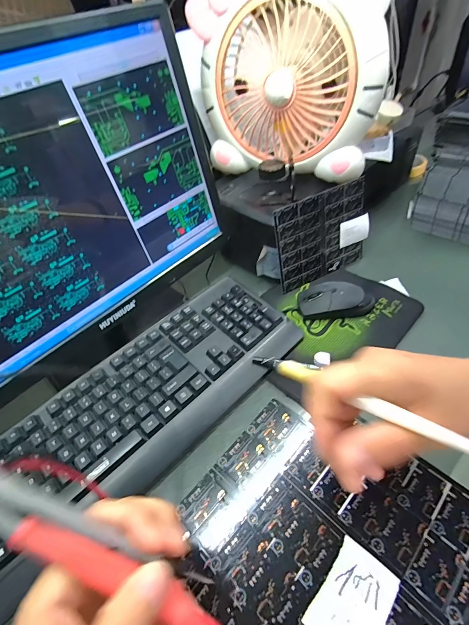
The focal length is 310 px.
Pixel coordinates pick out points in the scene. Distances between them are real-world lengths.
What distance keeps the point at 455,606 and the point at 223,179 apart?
1.968ft

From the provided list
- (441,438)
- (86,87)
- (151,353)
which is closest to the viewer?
(441,438)

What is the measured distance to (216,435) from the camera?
367mm

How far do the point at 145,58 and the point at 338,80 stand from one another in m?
0.246

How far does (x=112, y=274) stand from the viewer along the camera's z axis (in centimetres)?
75.3

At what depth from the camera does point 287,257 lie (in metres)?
0.480

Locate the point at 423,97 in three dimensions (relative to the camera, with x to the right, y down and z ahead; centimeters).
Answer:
(82.5, -93.4, 135.7)

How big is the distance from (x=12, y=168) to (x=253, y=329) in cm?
31.4

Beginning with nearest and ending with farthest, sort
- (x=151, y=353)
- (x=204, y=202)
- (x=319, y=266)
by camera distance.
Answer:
(x=151, y=353) < (x=204, y=202) < (x=319, y=266)

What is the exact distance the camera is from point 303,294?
0.490 m

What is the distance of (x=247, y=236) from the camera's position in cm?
52.1

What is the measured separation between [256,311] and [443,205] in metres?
0.391

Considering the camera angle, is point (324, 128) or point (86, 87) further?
point (324, 128)

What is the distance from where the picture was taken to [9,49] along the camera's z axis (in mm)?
287

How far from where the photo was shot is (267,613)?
0.642ft

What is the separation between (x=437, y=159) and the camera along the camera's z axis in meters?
0.516

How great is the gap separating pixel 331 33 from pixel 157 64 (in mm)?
212

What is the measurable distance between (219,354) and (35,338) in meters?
0.217

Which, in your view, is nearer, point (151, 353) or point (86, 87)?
point (86, 87)

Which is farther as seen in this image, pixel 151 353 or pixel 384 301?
pixel 384 301

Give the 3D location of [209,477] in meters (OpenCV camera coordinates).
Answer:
(-0.020, 0.136, 0.260)

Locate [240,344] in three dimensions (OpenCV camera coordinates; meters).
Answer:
(0.009, 0.043, 0.423)

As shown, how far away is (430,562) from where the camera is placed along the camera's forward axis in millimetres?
202
